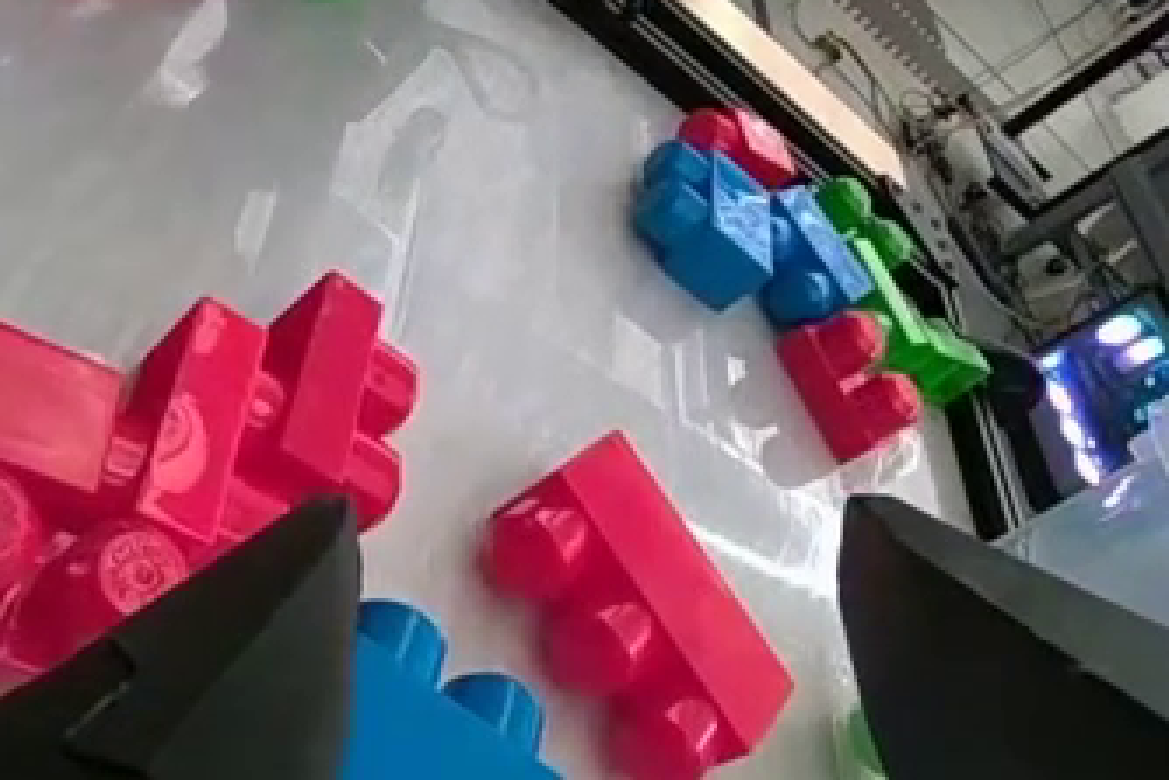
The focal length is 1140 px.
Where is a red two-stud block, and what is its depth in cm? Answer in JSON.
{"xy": [866, 407], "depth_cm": 50.7}
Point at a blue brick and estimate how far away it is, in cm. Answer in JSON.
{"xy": [820, 285], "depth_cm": 52.4}
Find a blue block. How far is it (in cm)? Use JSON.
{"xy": [701, 204], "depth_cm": 48.7}
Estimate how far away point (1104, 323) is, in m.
3.030
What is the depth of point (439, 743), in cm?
24.6
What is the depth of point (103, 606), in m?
0.211
